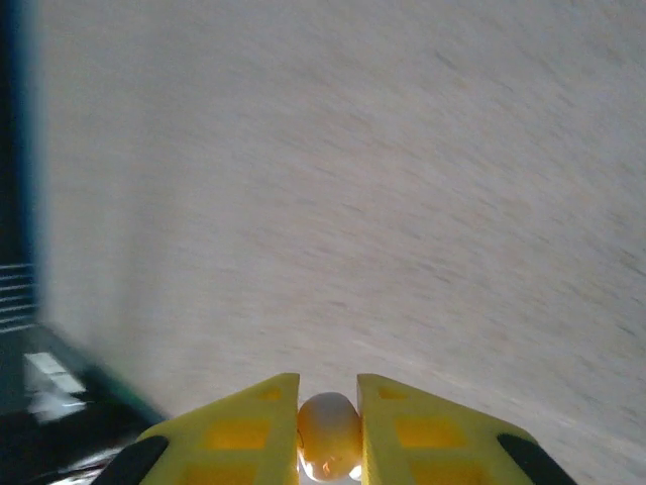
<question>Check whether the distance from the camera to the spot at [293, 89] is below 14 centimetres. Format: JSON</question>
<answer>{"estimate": false}</answer>
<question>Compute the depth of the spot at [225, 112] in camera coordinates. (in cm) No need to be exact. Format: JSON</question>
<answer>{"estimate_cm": 32}</answer>
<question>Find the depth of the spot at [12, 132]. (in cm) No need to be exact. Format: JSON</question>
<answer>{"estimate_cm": 62}</answer>
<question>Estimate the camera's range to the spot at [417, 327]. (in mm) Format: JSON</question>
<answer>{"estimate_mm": 236}</answer>
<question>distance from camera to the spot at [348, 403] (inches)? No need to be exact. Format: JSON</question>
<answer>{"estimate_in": 3}</answer>
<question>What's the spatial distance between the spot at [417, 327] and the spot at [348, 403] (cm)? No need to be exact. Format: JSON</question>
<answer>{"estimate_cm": 16}</answer>
